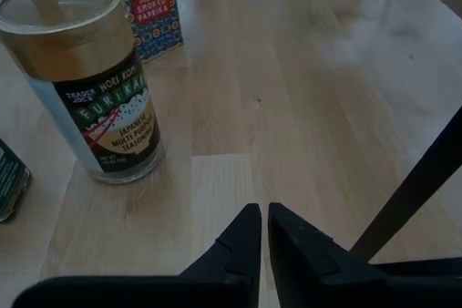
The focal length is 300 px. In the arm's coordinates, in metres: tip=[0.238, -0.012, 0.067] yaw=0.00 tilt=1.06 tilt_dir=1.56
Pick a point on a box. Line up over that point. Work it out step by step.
Box: pixel (153, 16)
Going straight down, the gripper lands at: (251, 287)
Gap right in the picture ≈ -0.089 m
Gap up in the picture ≈ 0.235 m
Picture right, in the arm's axes = (cos(yaw), sin(yaw)) = (cos(0.00), sin(0.00)) = (1.000, 0.000)
Picture up, in the arm's axes = (-sin(yaw), cos(yaw)) = (0.000, 1.000)
Move = gap right × picture right + gap up × picture up = -0.089 × (1.000, 0.000) + 0.235 × (0.000, 1.000) = (-0.089, 0.235) m
Goal = tip + move = (0.238, -0.012) + (-0.089, 0.235) = (0.149, 0.223) m
Distance to move = √((-0.089)² + 0.235²) = 0.251 m
Lined up before moving (within 0.02 m)? 0.251 ≥ 0.02, so no
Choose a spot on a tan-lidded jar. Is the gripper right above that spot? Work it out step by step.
Tan-lidded jar: pixel (66, 39)
Going straight down, the gripper lands at: (251, 287)
Gap right in the picture ≈ -0.086 m
Gap up in the picture ≈ 0.070 m
Picture right, in the arm's axes = (cos(yaw), sin(yaw)) = (cos(0.00), sin(0.00)) = (1.000, 0.000)
Picture up, in the arm's axes = (-sin(yaw), cos(yaw)) = (0.000, 1.000)
Move = gap right × picture right + gap up × picture up = -0.086 × (1.000, 0.000) + 0.070 × (0.000, 1.000) = (-0.086, 0.070) m
Goal = tip + move = (0.238, -0.012) + (-0.086, 0.070) = (0.152, 0.058) m
Distance to move = √((-0.086)² + 0.070²) = 0.111 m
Lined up (within 0.02 m)? 0.111 ≥ 0.02, so no
